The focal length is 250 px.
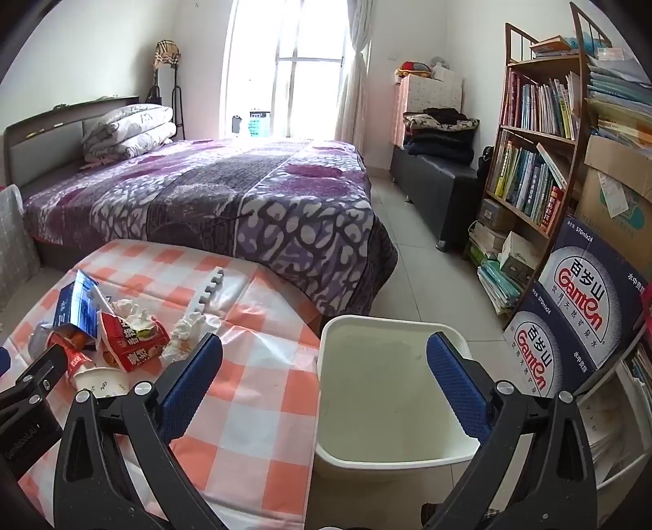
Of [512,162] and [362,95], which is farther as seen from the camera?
[362,95]

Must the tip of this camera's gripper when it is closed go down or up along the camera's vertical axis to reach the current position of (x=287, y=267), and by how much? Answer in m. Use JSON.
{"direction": "up", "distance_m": 0.034}

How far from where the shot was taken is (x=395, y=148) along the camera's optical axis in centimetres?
205.6

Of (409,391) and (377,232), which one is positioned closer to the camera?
(409,391)

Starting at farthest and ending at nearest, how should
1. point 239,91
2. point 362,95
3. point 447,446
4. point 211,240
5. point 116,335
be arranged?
1. point 239,91
2. point 362,95
3. point 211,240
4. point 447,446
5. point 116,335

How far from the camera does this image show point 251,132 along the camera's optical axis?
233.5cm

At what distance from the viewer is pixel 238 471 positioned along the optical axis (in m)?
0.169

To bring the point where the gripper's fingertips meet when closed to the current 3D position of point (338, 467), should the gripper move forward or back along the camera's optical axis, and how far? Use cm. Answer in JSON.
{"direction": "forward", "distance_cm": 5.5}

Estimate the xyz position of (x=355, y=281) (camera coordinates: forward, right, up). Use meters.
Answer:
(0.506, 0.059, -0.031)

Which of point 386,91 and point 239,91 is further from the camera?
point 239,91

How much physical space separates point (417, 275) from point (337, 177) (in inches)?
20.36

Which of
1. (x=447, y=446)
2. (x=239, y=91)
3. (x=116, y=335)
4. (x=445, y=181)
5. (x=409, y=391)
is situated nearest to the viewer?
(x=116, y=335)

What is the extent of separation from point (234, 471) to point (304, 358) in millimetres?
163

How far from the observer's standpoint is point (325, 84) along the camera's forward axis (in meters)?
1.994

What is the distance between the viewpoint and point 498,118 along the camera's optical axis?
104.7 centimetres

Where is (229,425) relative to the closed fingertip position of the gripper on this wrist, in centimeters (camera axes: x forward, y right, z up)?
(8.1, -10.2, -13.0)

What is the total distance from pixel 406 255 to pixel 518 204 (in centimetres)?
55.2

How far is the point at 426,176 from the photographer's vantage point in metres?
1.274

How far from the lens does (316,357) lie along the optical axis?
0.995 ft

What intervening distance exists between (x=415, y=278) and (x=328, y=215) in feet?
1.921

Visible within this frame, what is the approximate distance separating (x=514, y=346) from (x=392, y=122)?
85.06 inches

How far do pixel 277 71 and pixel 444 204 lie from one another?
6.980 feet

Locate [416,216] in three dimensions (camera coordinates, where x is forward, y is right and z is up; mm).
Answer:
(1531, 585, 323)

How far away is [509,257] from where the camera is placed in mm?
669

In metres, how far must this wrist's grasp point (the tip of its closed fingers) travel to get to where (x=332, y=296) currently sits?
0.351

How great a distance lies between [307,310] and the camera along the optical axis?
1.737 ft

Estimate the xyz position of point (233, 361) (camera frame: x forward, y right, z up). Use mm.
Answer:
(279, -114, -117)
